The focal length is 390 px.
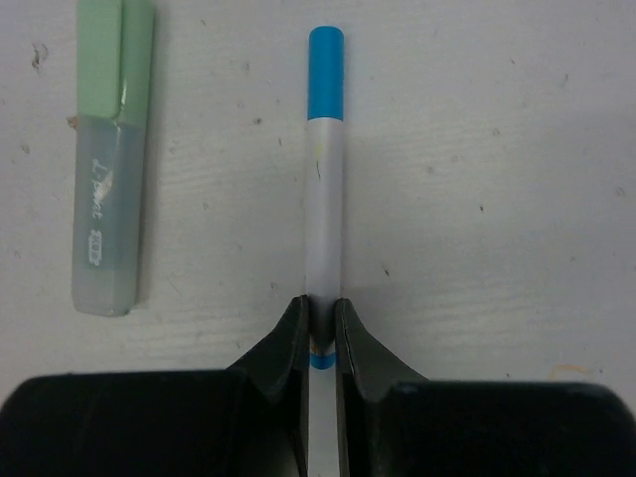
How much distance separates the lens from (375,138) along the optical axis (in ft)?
0.471

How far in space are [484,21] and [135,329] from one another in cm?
17.7

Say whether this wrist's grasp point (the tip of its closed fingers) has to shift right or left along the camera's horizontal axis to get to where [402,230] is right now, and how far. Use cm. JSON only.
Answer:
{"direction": "right", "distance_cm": 3.0}

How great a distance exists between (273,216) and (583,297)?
123mm

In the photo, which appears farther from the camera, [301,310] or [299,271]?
[299,271]

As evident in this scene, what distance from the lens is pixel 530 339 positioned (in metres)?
0.152

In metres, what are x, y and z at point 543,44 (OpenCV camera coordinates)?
(0.076, -0.071, 0.136)

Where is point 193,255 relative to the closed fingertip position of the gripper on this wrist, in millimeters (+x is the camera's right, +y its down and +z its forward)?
(-51, -13, 4)

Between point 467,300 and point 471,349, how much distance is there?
0.020 m

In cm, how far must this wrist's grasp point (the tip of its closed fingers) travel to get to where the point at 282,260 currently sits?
1.9

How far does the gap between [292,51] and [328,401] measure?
13.6cm

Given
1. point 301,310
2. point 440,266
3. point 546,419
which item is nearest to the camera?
point 546,419

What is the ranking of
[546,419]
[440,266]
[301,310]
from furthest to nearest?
1. [440,266]
2. [301,310]
3. [546,419]

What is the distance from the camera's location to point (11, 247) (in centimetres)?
15.7

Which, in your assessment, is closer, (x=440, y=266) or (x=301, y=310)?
(x=301, y=310)

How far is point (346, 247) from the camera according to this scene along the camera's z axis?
150 mm

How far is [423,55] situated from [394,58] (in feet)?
0.035

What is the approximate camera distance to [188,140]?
0.147 meters

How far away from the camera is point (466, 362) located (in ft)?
0.506

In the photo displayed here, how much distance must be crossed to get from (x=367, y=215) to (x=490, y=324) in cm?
6.4

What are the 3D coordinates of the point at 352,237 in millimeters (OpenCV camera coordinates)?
(10, -3, 149)

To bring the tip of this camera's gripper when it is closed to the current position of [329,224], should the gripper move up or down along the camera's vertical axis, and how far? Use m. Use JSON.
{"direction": "up", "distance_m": 0.025}

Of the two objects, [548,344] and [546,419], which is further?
[548,344]

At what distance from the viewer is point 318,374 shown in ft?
0.518

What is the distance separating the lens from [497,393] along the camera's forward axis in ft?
0.108

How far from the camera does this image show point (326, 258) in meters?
0.145

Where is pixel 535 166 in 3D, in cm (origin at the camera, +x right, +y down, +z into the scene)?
(7.7, -2.9, 14.2)
